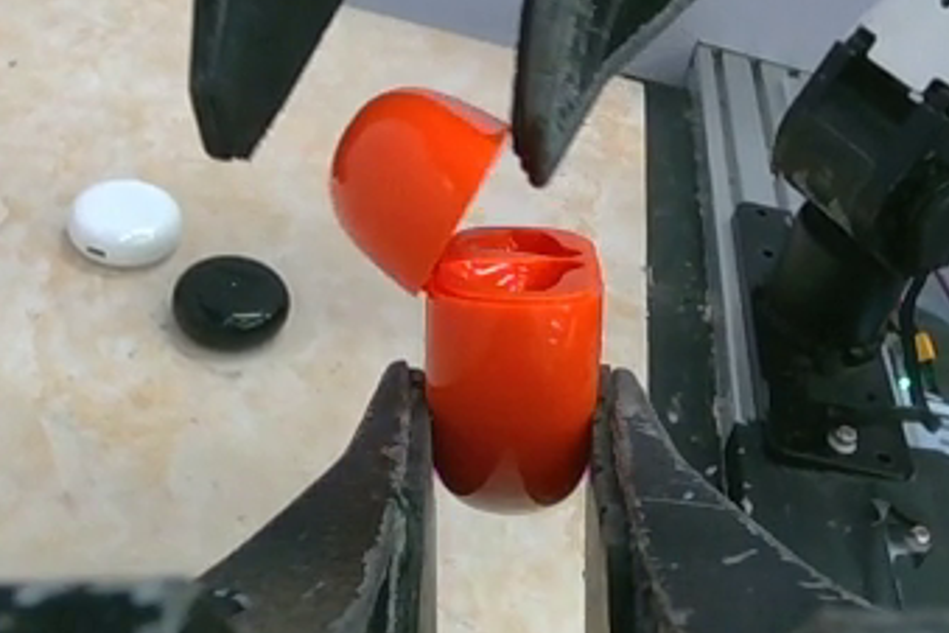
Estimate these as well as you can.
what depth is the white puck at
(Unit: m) Around 0.482 metres.
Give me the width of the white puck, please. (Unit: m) About 0.047 metres, judging by the image.
